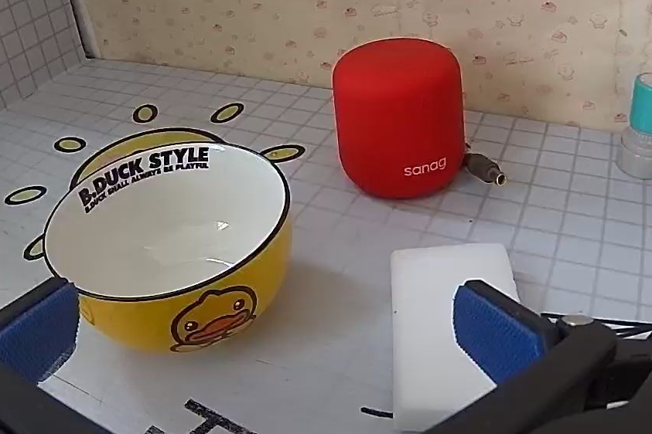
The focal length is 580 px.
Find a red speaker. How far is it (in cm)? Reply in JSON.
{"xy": [399, 87], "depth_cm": 30.9}
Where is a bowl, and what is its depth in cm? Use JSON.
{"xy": [172, 241], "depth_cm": 30.7}
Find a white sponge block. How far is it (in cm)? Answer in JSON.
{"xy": [438, 380], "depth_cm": 22.0}
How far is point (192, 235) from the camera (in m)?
0.31
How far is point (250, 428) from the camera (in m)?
0.23
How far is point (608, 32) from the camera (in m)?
0.34
